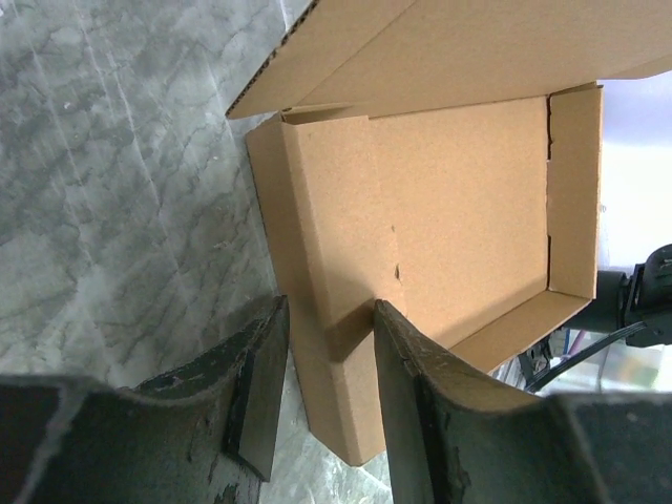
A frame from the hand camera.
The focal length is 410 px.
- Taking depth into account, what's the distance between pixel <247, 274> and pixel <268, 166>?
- Somewhere around 4.2 cm.
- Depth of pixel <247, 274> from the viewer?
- It's 15.6 cm away.
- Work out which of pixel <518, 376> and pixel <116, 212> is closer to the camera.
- That would be pixel <116, 212>.
